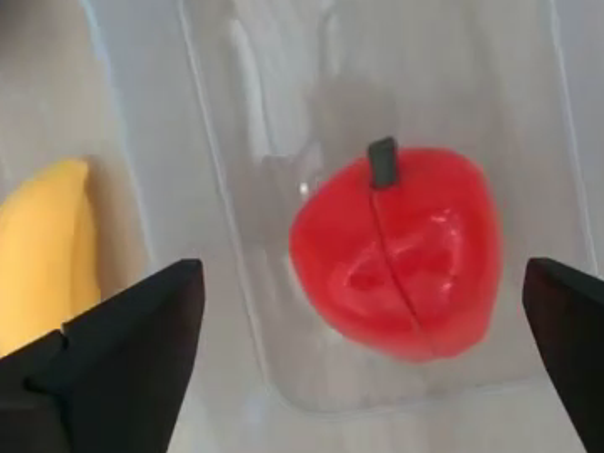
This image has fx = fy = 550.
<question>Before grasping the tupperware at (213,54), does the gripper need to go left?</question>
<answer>Yes.</answer>
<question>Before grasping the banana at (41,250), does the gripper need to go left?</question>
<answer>Yes.</answer>
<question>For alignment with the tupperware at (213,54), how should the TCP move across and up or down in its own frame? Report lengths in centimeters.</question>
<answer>The sideways and vertical offset from the gripper's axis to the tupperware at (213,54) is 5 cm to the left and 4 cm up.</answer>
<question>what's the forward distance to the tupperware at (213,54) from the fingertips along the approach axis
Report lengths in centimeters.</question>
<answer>9 cm or so.</answer>
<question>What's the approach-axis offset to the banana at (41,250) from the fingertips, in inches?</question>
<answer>2 in or so.</answer>
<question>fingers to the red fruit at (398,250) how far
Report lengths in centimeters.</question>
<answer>The fingertips are 2 cm from the red fruit at (398,250).</answer>
